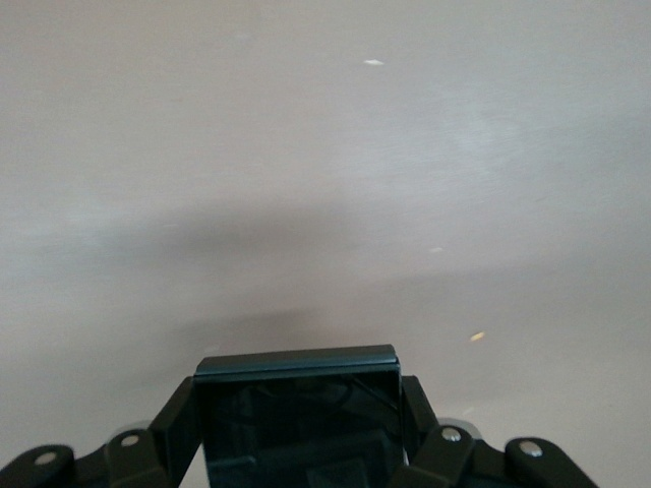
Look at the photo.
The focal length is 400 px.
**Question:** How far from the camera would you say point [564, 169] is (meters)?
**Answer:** 0.232 meters.

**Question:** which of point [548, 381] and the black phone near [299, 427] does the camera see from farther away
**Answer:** Point [548, 381].

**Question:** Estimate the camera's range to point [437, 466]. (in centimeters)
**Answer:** 9.2 centimeters.

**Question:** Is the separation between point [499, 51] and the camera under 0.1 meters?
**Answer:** No.

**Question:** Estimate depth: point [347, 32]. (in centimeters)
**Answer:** 22.5 centimeters.

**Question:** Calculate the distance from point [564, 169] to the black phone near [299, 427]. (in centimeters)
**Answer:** 21.0 centimeters.

